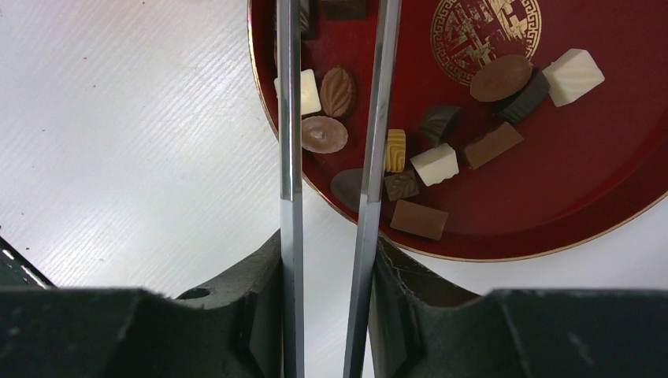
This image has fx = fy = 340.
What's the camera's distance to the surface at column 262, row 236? approximately 26.9 cm
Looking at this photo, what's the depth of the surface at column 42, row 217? approximately 28.3 cm
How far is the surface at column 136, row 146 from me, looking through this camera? approximately 26.3 cm
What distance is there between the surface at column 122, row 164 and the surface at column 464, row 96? approximately 26.1 cm
